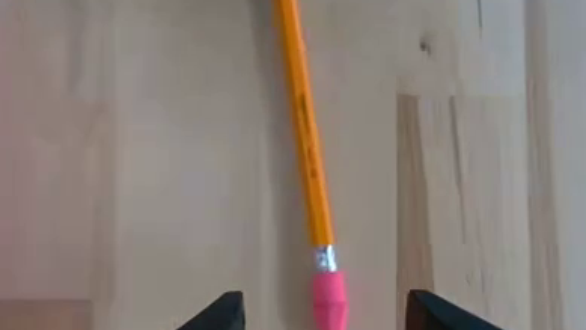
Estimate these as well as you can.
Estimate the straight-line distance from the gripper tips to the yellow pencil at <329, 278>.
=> Around 46 mm, I'd say.
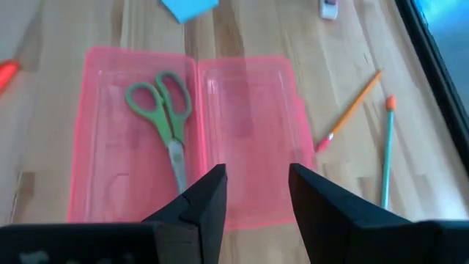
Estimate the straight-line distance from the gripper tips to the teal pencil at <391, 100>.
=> Around 364 mm, I'd say.
